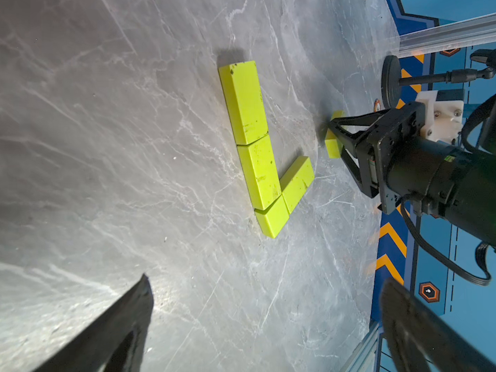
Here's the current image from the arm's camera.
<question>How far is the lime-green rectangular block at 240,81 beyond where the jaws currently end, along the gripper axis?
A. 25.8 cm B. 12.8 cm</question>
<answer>B. 12.8 cm</answer>
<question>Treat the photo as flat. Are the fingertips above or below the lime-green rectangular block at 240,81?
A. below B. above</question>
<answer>A. below</answer>
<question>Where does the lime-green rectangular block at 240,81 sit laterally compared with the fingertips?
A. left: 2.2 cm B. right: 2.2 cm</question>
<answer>A. left: 2.2 cm</answer>
